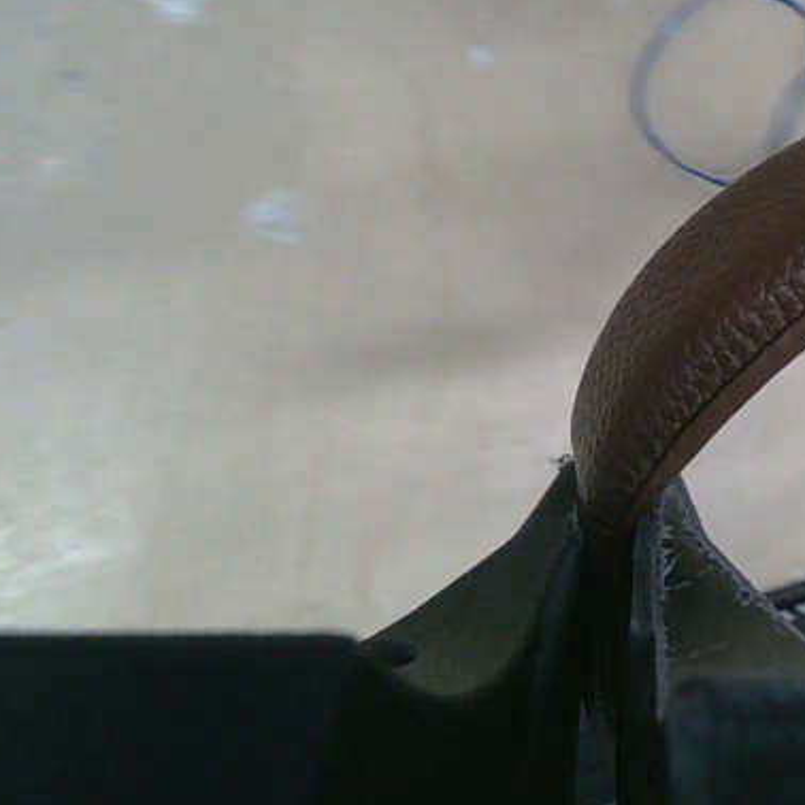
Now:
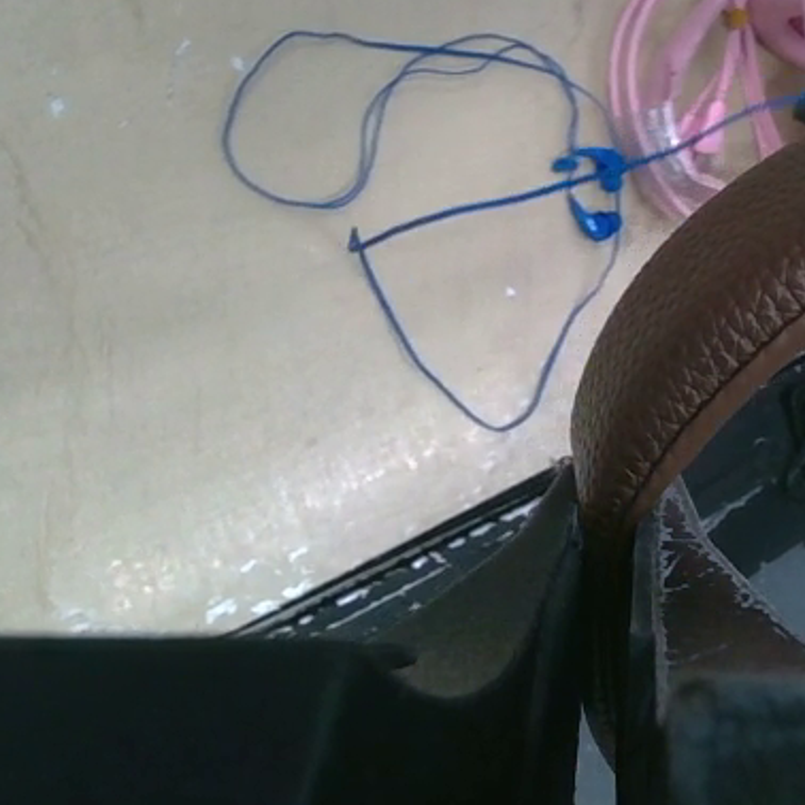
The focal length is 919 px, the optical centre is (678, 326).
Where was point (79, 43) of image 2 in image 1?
out of view
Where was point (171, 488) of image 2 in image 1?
[508, 499]
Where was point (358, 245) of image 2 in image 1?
hidden
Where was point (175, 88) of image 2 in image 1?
[601, 47]
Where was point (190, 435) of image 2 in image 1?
[539, 444]
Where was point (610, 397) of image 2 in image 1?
on the gripper
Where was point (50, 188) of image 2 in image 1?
[455, 146]
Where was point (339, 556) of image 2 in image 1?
hidden
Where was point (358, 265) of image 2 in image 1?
hidden
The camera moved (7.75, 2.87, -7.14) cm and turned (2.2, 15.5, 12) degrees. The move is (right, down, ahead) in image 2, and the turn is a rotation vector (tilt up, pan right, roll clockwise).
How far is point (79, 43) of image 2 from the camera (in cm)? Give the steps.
Same point in image 1: out of view, so can't triangulate
Estimated depth: about 35.4 cm
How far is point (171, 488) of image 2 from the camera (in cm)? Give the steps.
Same point in image 1: (508, 499)
Lens distortion: small
Corrected for the turn = (508, 499) rotated by (-2.2, -15.5, -12) degrees = (279, 615)
Disparity in y = 615 - 488 = 127 px
Pixels from centre = 615 - 326 = 289 px
Depth = (focal length * move down - pixels from centre * move ahead) / disparity = (919 * 2.87 - 289 * (-7.14)) / 127 = (2637.53 - (-2063.46)) / 127 = 4700.99 / 127 = 37.0 cm
